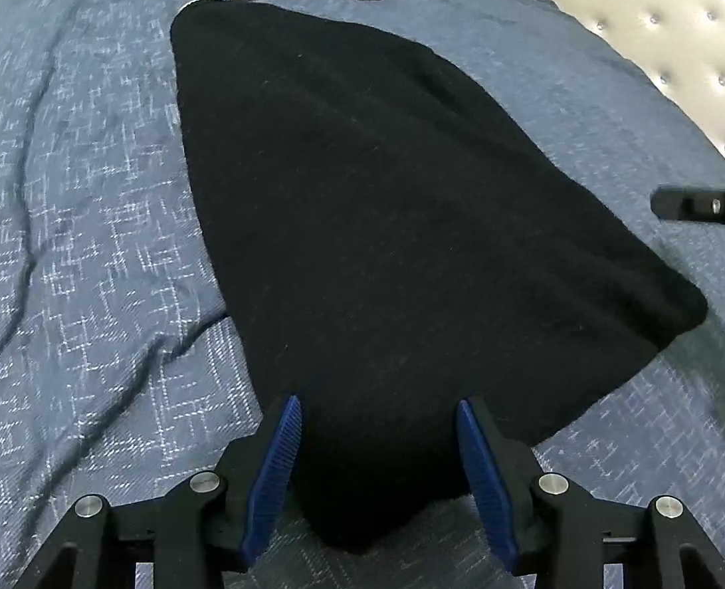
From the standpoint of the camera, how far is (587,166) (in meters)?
0.31

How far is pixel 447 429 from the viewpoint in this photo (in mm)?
127

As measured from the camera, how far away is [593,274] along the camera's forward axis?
0.571 ft

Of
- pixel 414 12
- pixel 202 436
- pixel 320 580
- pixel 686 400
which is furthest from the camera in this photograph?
pixel 414 12

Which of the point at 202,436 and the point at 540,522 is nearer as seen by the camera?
the point at 540,522

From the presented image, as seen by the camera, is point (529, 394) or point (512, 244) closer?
point (529, 394)

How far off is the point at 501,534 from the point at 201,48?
284 mm

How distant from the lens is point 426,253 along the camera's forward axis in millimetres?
160

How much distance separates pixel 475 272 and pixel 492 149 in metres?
0.08

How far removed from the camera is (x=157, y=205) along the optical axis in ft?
0.58

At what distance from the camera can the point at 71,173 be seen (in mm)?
165

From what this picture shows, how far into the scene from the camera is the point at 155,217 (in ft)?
0.57

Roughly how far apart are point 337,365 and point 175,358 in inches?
2.65

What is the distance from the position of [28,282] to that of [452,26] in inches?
20.20

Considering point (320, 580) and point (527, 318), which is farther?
point (527, 318)

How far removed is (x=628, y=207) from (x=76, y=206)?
1.295ft

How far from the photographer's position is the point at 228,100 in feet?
0.62

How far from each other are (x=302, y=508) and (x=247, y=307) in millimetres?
79

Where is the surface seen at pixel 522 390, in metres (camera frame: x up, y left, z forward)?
(-0.036, -0.060, 0.143)

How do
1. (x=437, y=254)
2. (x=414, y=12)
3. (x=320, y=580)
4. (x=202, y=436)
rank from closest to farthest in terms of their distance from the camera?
1. (x=320, y=580)
2. (x=202, y=436)
3. (x=437, y=254)
4. (x=414, y=12)

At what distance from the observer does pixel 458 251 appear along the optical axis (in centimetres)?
16.3

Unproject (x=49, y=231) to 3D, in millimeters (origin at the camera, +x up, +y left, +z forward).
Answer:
(30, 150, 151)

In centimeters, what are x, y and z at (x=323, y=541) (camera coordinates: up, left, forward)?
(-8.3, 1.4, 11.9)
